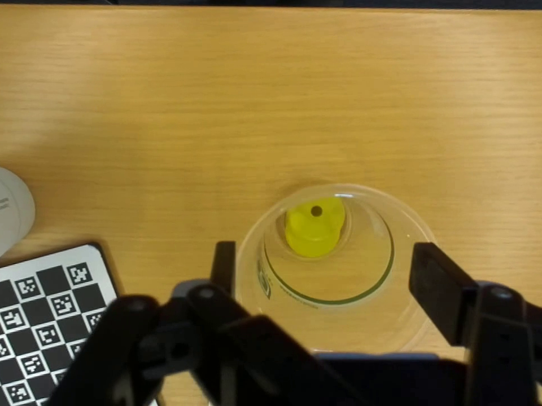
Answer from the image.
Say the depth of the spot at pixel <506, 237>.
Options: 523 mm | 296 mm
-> 296 mm
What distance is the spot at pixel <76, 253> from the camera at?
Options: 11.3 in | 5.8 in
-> 11.3 in
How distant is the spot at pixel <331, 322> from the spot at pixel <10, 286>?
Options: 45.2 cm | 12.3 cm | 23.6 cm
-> 23.6 cm
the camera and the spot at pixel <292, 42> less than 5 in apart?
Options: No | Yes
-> No
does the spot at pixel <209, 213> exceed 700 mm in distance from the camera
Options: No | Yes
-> No
